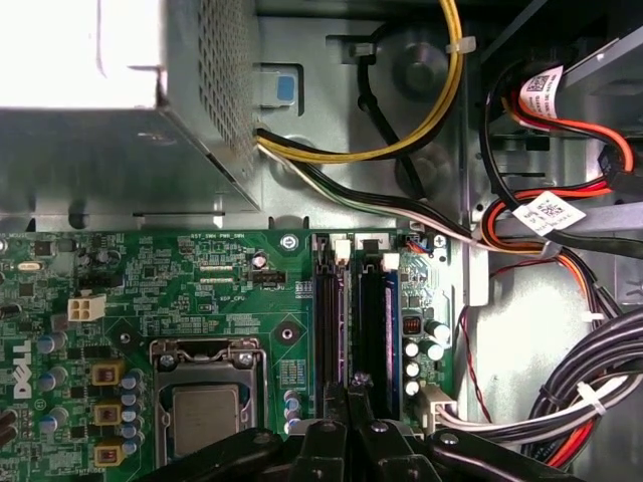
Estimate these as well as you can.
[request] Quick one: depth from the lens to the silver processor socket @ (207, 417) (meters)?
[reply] 0.181 m.
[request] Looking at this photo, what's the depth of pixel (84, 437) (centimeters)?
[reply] 18.2 cm from the camera.
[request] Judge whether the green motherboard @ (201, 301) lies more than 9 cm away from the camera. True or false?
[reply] True.
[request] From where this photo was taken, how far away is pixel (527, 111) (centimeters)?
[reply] Close to 14.6 cm.
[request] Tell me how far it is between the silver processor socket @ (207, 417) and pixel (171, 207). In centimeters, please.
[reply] About 9.6 cm, straight-line.
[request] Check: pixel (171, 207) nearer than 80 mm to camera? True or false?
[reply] False.
